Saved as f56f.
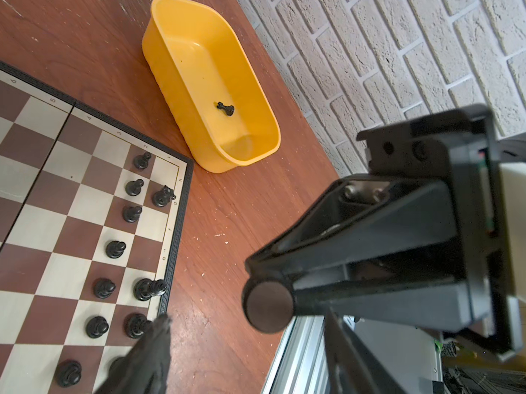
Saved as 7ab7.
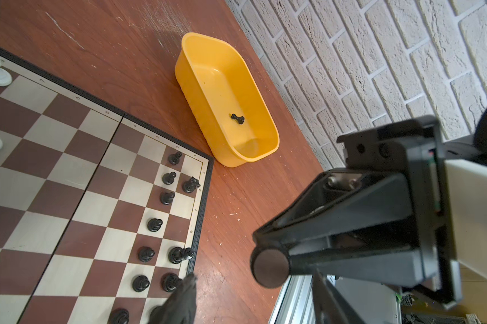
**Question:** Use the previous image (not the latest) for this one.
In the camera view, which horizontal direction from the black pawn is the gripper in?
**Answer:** Right.

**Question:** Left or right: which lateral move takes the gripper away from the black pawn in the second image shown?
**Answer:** Right.

